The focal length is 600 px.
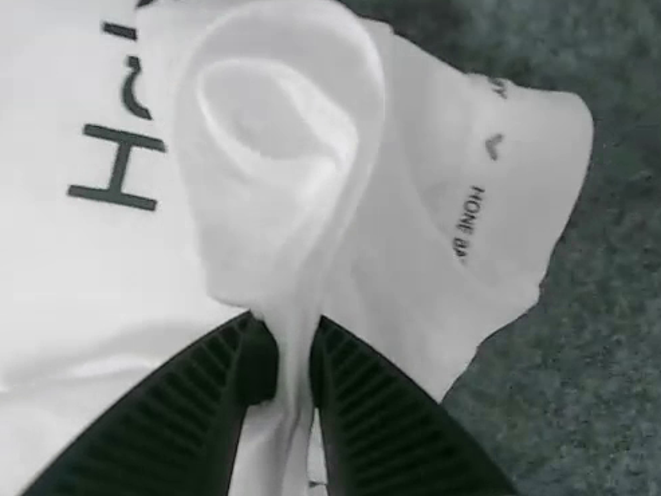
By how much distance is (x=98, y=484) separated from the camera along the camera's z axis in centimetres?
8.1

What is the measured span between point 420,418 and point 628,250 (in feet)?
0.344

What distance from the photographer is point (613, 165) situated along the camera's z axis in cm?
16.2

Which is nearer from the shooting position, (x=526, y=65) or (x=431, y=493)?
(x=431, y=493)

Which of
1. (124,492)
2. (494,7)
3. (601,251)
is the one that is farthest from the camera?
(601,251)

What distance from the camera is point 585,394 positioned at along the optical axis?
18.7 cm

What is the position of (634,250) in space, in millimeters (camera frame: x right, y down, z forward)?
(86, 1, 171)

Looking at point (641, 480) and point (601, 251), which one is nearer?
point (601, 251)

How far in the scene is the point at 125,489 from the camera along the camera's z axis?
81mm

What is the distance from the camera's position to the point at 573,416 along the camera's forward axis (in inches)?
7.45

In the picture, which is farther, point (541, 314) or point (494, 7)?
point (541, 314)

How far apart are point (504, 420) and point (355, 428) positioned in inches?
4.19

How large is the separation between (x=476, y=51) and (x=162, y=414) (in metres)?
0.113

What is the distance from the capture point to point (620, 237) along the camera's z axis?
0.558 ft

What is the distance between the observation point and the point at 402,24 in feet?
0.485

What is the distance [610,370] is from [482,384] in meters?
0.039

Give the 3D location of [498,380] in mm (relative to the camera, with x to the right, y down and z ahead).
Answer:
(50, 40, 184)

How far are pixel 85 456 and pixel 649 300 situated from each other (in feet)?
0.514

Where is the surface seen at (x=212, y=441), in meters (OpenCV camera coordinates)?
(-0.018, 0.029, 0.093)

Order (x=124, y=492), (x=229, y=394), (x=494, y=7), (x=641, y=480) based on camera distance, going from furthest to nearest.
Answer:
1. (x=641, y=480)
2. (x=494, y=7)
3. (x=229, y=394)
4. (x=124, y=492)

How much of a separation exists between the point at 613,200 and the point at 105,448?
0.141 meters

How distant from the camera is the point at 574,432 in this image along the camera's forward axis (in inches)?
7.53

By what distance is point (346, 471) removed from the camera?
0.088m
